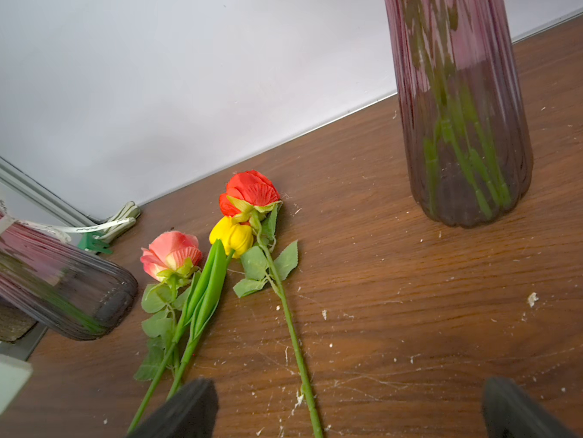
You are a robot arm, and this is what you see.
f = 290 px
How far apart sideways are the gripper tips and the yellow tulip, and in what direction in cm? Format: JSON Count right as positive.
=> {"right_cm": -12.6}
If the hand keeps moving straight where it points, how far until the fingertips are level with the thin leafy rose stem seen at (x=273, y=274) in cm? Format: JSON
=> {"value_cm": 20.9}
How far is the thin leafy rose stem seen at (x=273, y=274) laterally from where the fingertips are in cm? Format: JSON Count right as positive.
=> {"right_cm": -6.9}
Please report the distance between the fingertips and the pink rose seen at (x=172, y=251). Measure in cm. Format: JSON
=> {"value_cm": 36.9}
